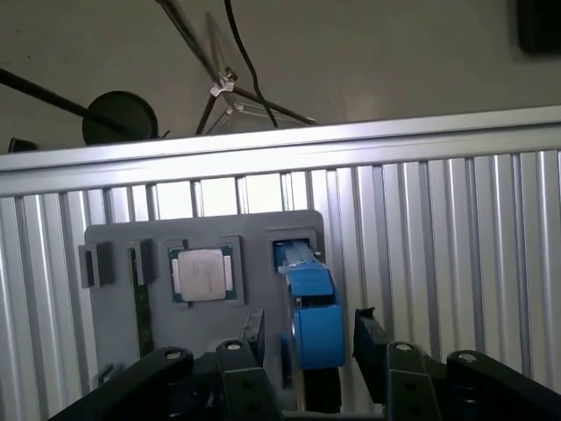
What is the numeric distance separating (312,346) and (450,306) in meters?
0.209

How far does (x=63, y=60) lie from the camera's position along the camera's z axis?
3.524 feet

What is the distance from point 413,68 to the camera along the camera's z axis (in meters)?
1.068

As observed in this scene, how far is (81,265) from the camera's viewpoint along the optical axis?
0.272 m

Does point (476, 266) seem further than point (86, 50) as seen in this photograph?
No

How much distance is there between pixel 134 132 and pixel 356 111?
0.682 meters

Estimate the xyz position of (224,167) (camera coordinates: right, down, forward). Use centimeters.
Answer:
(-4.7, -4.1, 29.8)

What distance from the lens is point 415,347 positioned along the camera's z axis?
0.361 feet

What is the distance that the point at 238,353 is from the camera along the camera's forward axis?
10.5cm

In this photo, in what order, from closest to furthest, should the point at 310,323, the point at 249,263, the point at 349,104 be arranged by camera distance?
the point at 310,323 → the point at 249,263 → the point at 349,104

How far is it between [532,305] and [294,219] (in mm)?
223

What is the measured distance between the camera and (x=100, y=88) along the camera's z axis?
3.531 feet

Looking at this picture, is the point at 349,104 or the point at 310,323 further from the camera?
the point at 349,104

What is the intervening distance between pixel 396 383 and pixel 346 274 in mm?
215

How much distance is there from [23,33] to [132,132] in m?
0.473

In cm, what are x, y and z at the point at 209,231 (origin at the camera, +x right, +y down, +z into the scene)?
(-5.9, 1.3, 29.1)

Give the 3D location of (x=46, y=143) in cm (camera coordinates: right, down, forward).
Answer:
(-73.4, -22.7, 108.2)

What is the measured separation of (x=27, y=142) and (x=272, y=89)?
77.7 cm

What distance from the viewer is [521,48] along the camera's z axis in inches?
41.97

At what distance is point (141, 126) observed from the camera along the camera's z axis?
3.448 feet

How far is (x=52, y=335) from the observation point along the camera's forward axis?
30.2 cm

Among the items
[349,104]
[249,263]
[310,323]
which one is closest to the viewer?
[310,323]

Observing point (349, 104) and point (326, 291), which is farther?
point (349, 104)
